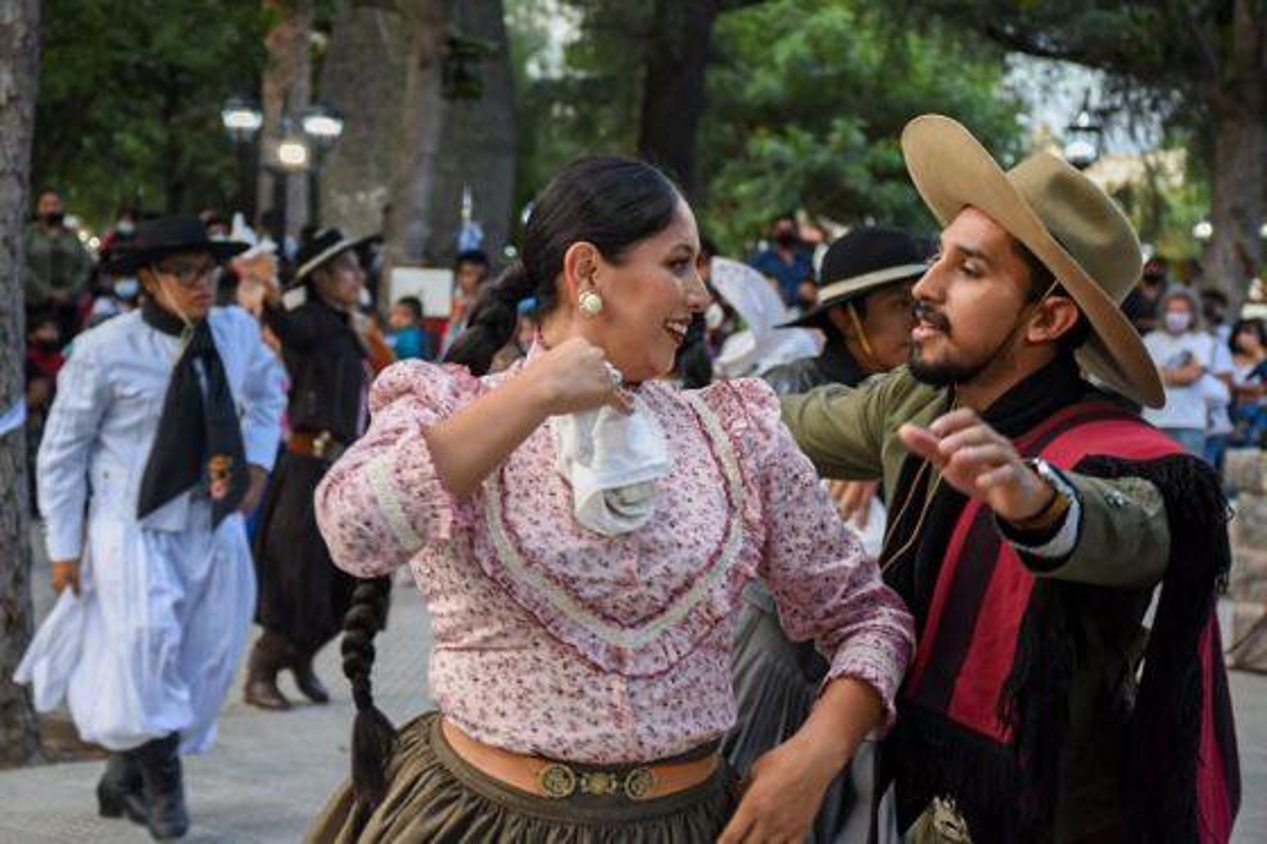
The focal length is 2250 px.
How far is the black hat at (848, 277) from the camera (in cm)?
602.0
